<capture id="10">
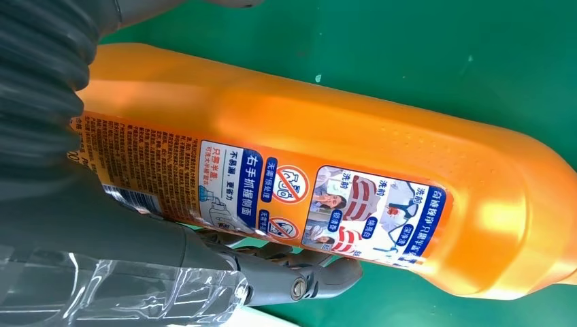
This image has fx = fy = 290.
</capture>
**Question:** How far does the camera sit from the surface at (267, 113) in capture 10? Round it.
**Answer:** I'd say 13 centimetres.

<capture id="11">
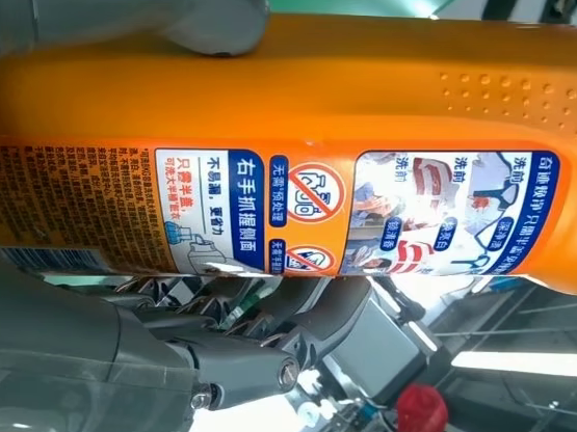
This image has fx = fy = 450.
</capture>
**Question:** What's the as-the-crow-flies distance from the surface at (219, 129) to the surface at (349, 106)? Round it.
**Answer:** Roughly 3 centimetres in a straight line.

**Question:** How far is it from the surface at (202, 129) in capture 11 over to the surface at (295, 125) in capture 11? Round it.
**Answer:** approx 2 centimetres

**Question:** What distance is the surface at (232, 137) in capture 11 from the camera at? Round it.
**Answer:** The depth is 10 centimetres.

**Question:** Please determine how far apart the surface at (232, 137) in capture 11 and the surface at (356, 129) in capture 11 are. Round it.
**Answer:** roughly 3 centimetres

